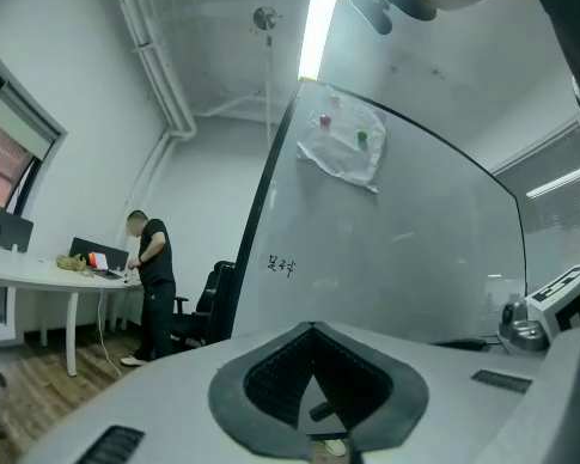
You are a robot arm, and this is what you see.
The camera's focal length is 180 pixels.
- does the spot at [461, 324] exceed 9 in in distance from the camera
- Yep.
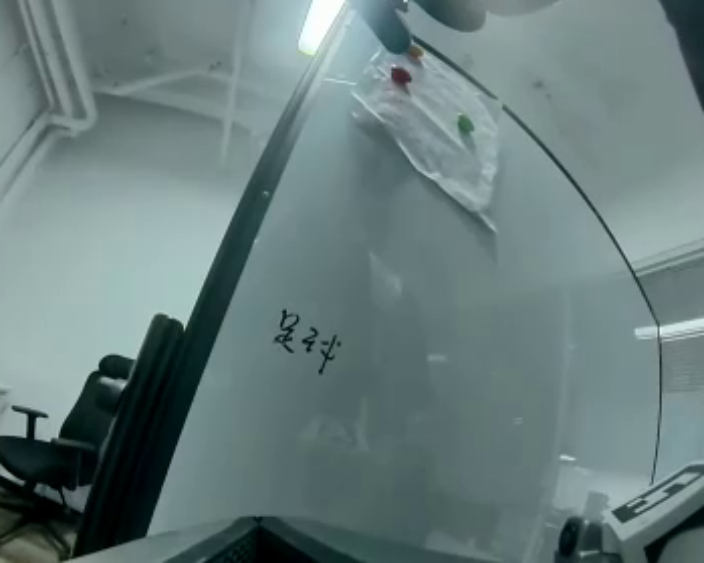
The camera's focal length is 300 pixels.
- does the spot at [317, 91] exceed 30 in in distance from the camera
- Nope.
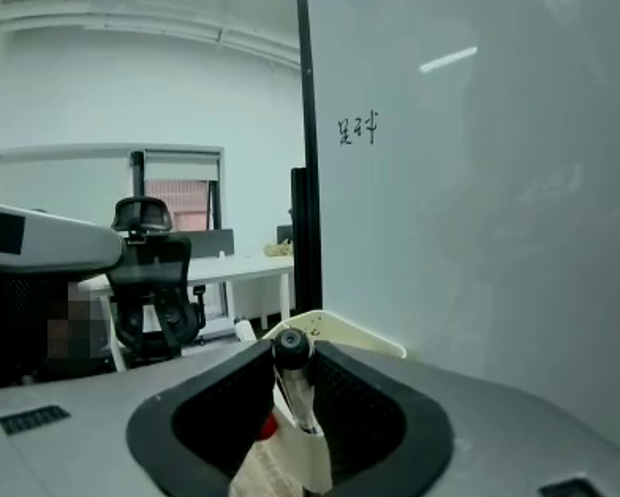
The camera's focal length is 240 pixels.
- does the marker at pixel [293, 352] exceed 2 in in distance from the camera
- Yep.
